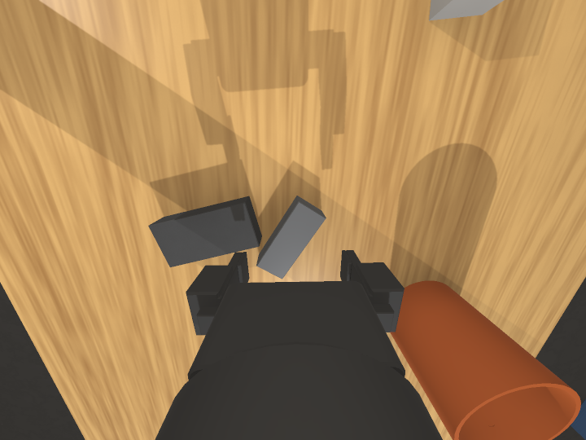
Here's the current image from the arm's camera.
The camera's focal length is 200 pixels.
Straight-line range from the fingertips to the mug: 14.1 centimetres.
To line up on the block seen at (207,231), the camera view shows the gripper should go up.
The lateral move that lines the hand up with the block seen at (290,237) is 0.3 centimetres to the left.
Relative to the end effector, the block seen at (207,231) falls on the left.
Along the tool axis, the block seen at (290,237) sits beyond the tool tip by 2.8 centimetres.
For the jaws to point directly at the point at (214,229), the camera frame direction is up.
